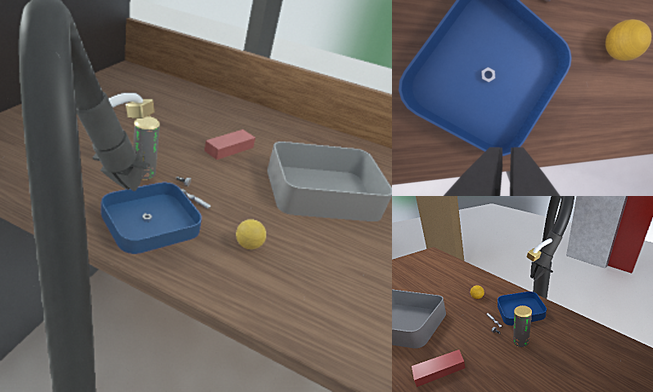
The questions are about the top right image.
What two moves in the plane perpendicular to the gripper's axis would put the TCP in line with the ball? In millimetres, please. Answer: 156 mm right; 61 mm up
